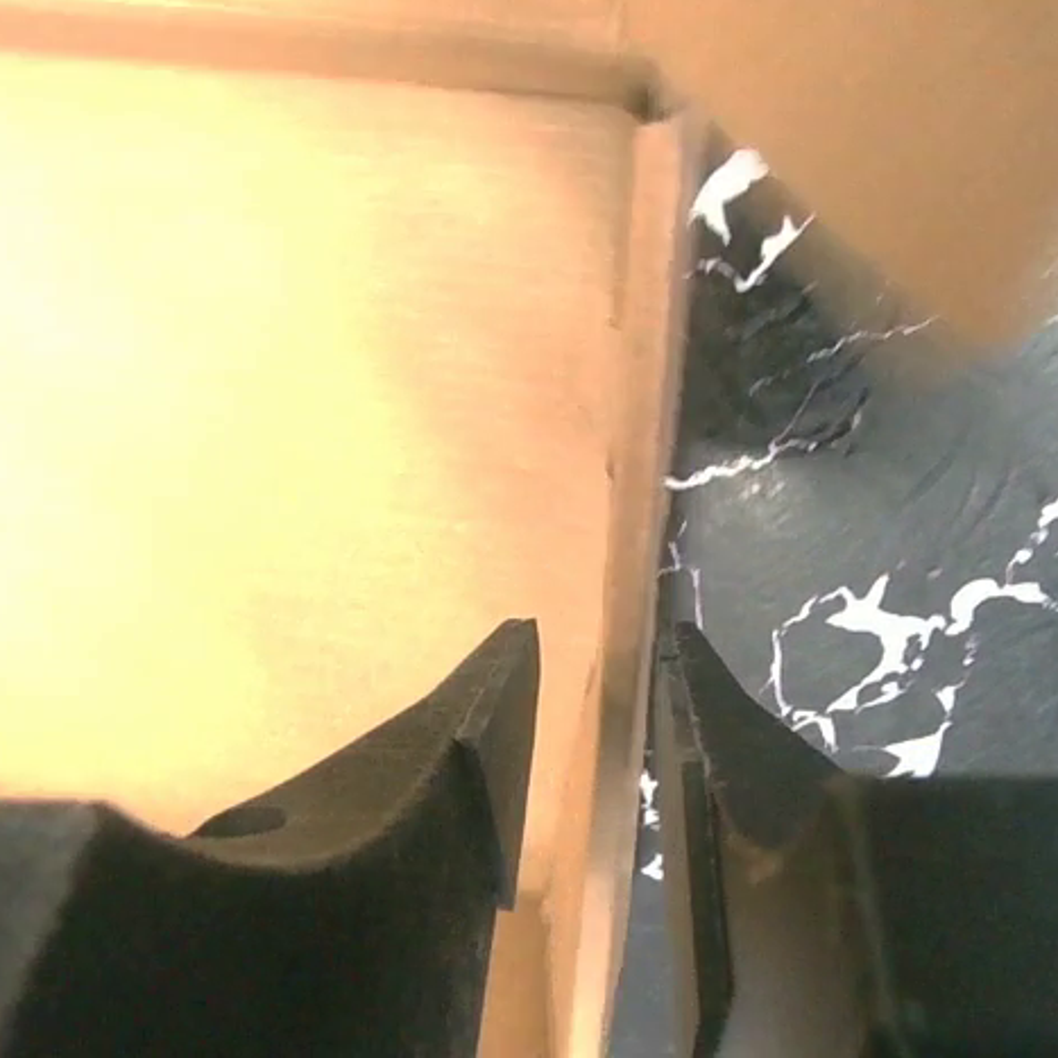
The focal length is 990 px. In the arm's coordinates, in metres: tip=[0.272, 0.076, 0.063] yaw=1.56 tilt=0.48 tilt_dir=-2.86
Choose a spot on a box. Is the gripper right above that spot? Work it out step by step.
Box: at (184, 254)
Spot straight below the gripper: (631, 530)
Gap right in the picture ≈ -0.084 m
Gap up in the picture ≈ 0.049 m
Picture right, in the arm's axes = (cos(yaw), sin(yaw)) = (cos(1.56), sin(1.56)) = (0.011, 1.000)
Picture up, in the arm's axes = (-sin(yaw), cos(yaw)) = (-1.000, 0.011)
Move = gap right × picture right + gap up × picture up = -0.084 × (0.011, 1.000) + 0.049 × (-1.000, 0.011) = (-0.050, -0.083) m
New position = tip + move = (0.272, 0.076) + (-0.050, -0.083) = (0.222, -0.007) m
Distance to move = √((-0.050)² + (-0.083)²) = 0.097 m
Lined up (within 0.02 m)? 0.097 ≥ 0.02, so no
